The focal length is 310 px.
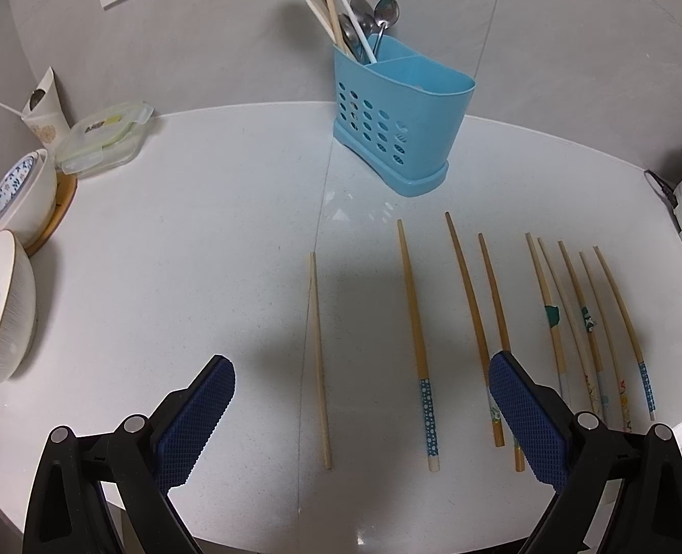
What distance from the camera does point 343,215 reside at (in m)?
0.33

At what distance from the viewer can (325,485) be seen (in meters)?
0.21

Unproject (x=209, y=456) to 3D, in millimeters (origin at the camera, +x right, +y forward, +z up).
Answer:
(-113, 218, -151)

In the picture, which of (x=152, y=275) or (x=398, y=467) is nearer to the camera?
(x=398, y=467)

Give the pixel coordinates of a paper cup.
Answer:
[44,109]

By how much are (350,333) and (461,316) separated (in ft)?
0.34

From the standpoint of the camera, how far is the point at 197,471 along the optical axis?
0.21 meters

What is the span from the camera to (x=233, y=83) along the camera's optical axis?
0.40 metres

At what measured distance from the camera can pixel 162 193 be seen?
35.3 centimetres

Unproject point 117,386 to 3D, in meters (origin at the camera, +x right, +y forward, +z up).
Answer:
(-0.223, 0.240, -0.109)

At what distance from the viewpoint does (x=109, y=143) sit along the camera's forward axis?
0.33 metres

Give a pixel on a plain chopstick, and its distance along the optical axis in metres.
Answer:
(320, 361), 0.258 metres

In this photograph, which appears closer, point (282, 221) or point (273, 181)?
point (282, 221)

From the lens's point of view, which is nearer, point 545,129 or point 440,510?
point 440,510

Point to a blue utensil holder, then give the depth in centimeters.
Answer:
[399, 127], 27.9 centimeters

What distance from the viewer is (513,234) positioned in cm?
31.9

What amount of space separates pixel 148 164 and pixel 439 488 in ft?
1.73

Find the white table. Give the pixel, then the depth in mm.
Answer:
(185, 254), 308 mm

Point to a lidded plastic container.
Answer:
[103,140]

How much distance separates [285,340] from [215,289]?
87mm

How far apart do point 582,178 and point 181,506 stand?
662 millimetres

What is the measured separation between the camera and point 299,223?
0.33 m
